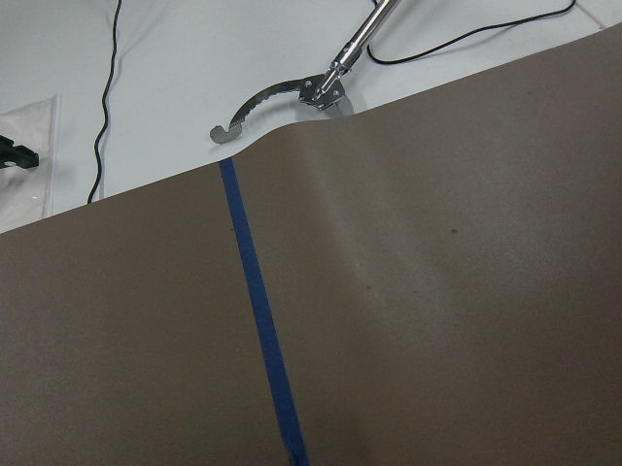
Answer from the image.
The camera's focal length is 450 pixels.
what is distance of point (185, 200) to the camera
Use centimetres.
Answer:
31.4cm
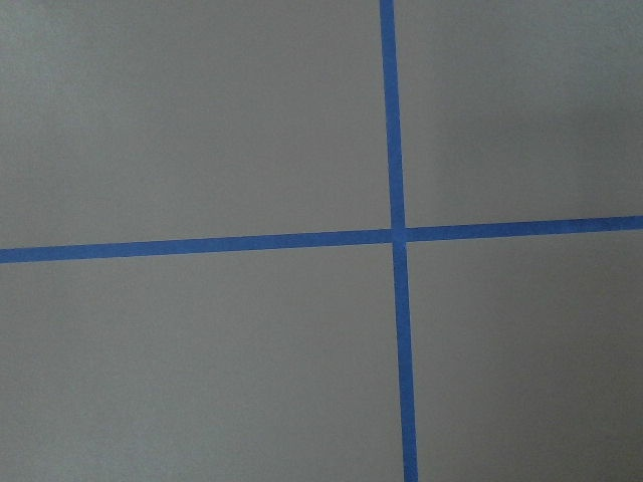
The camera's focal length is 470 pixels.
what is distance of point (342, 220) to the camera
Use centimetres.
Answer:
33.5cm
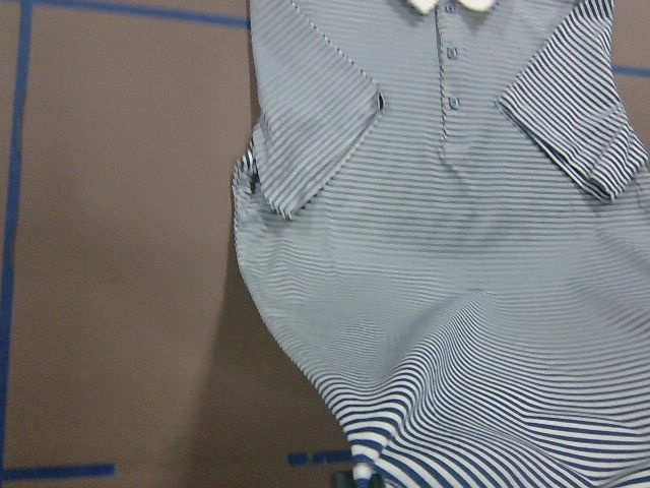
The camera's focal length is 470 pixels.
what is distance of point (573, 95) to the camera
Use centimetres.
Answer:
51.9cm
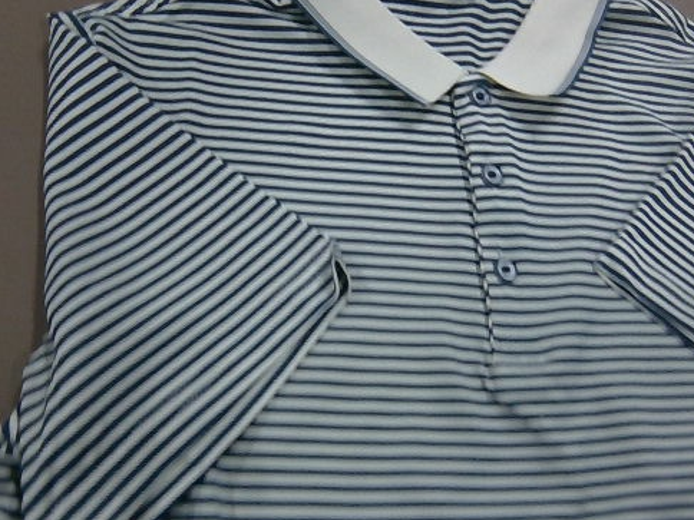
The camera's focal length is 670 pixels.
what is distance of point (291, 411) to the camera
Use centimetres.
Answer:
27.1cm
